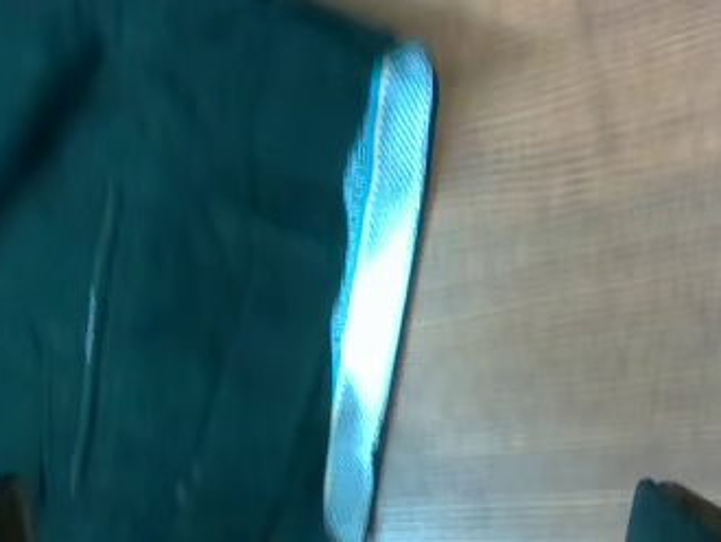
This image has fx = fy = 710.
- What is the depth value of the black fabric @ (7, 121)? No need to be exact.
- 30cm.
- Operator check: the black fabric left or right of TCP?
- Left.
